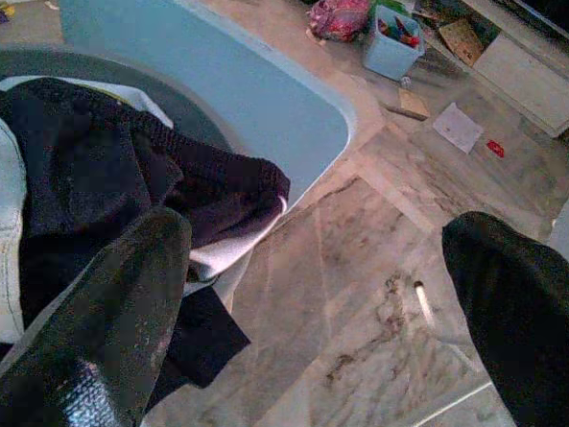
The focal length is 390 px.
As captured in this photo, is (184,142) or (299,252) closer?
(184,142)

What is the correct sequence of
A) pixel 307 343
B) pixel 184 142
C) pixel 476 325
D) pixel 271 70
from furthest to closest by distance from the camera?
pixel 307 343 > pixel 271 70 > pixel 184 142 > pixel 476 325

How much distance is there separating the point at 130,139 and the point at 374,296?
94.8 cm

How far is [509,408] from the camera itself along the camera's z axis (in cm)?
7.8

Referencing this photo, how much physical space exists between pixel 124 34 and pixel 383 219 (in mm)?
979

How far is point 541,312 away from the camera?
6.8 centimetres

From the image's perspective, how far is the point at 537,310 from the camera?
0.069m

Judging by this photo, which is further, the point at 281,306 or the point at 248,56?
the point at 281,306

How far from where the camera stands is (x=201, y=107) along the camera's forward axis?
0.403 meters

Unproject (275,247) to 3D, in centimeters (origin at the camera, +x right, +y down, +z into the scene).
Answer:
(-2.3, 9.0, 105.5)

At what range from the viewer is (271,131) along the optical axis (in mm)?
433

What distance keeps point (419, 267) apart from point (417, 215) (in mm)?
205

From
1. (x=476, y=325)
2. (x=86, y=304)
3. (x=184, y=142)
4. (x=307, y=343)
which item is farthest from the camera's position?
(x=307, y=343)

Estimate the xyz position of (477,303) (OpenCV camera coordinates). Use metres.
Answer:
(0.044, 0.021, 0.088)

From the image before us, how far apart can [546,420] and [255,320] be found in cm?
89.4

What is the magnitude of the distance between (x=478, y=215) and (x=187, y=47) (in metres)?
0.397

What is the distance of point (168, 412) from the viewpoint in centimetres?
77.5

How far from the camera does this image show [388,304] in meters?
1.077

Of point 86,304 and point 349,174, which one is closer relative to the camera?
point 86,304

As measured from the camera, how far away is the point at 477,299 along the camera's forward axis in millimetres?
88

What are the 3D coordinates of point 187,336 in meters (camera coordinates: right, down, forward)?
(-0.060, 0.076, 0.244)

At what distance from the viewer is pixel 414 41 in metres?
1.710

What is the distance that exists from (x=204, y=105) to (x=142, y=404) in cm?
36.6
